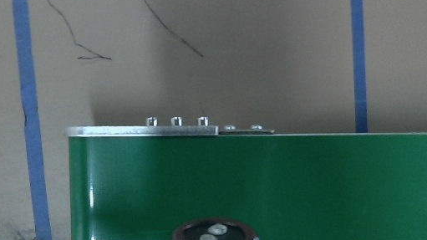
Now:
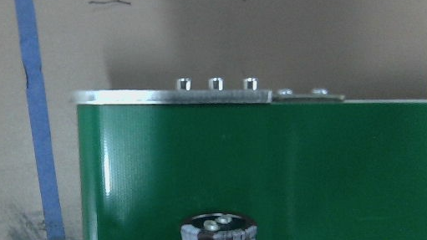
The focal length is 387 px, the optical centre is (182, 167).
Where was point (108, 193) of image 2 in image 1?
[92, 206]
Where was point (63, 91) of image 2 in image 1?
[55, 128]
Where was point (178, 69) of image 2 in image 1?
[149, 110]
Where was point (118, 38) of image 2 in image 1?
[101, 85]
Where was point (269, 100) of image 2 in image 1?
[216, 133]
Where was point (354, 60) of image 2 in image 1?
[292, 103]
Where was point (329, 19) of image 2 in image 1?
[270, 71]
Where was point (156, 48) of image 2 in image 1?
[132, 94]
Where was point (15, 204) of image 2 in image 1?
[11, 223]
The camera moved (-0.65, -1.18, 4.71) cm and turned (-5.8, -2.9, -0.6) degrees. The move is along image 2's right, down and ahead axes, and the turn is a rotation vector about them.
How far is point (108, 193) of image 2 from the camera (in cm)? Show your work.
Same point in image 1: (92, 206)
Lens distortion: small
Without the rotation = (92, 206) rotated by (5.8, 2.9, 0.6) degrees = (113, 166)
Disparity in y = 166 - 193 = -27 px
Pixels from centre = 166 - 167 = -1 px
Depth = (focal length × move down - pixels from centre × move ahead) / disparity = (387 × (-1.18) - (-1) × 4.71) / (-27) = (-456.66 - (-4.71)) / (-27) = -451.95 / (-27) = 16.7 cm
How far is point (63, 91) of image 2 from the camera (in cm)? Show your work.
Same point in image 1: (55, 128)
Lens distortion: small
Without the rotation = (55, 128) rotated by (5.8, 2.9, 0.6) degrees = (75, 88)
Disparity in x = 75 - 63 = 12 px
Pixels from centre = 75 - 182 = -107 px
Depth = (focal length × move right - pixels from centre × move ahead) / disparity = (387 × (-0.65) - (-107) × 4.71) / 12 = (-251.55 - (-503.97)) / 12 = 252.42 / 12 = 21.0 cm
